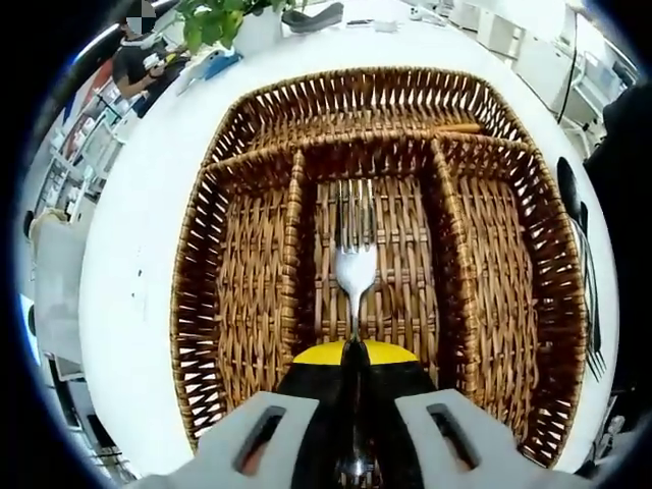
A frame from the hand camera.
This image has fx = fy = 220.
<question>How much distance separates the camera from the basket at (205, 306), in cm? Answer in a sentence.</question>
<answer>The basket at (205, 306) appears at a camera distance of 12.8 cm.</answer>
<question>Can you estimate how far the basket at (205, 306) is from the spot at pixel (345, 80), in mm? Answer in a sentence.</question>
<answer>The actual distance between the spot at pixel (345, 80) and the basket at (205, 306) is close to 223 mm.</answer>
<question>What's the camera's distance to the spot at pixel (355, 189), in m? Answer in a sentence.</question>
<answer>From the lens, the spot at pixel (355, 189) is about 0.146 m away.</answer>
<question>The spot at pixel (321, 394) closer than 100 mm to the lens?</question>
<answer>Yep.</answer>
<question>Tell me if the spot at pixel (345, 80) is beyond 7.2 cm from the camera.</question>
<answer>Yep.</answer>
